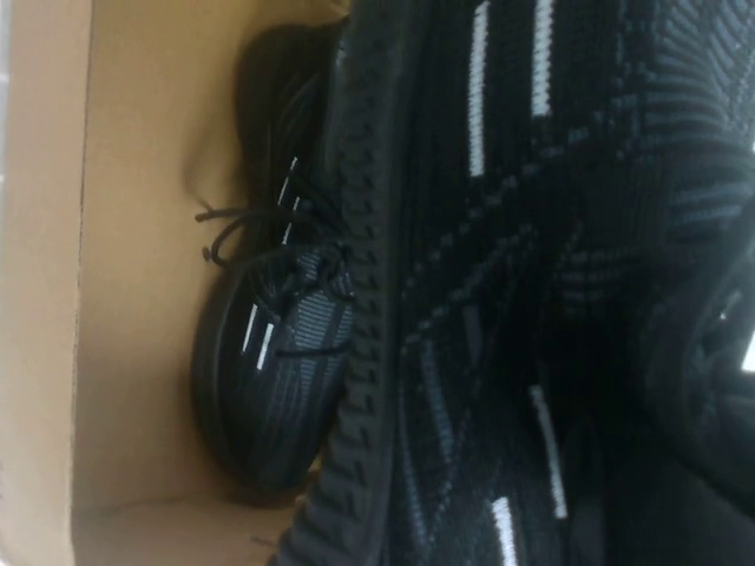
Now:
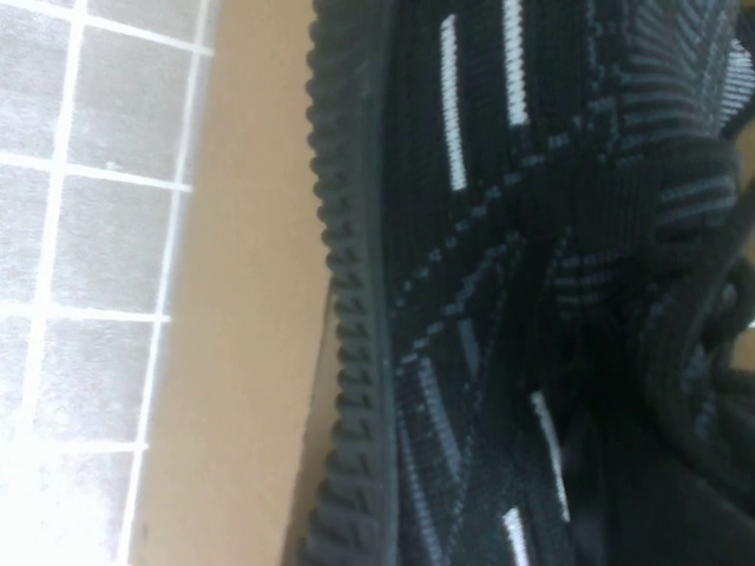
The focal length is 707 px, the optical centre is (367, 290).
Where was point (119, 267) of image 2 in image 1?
out of view
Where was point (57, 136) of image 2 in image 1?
out of view
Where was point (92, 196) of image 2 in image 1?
out of view
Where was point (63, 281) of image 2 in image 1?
out of view
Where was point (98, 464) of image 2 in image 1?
out of view
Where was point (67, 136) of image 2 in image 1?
out of view
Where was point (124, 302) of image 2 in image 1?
out of view
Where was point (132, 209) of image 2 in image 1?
out of view
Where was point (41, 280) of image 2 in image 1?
out of view
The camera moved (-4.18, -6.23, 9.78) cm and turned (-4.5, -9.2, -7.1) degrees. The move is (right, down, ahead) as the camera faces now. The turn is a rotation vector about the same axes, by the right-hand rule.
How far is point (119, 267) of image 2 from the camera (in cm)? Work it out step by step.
Match in image 1: out of view, so can't triangulate
Estimated depth ≈ 25.1 cm
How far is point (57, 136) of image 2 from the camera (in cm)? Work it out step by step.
Match in image 1: out of view, so can't triangulate
Estimated depth ≈ 23.5 cm
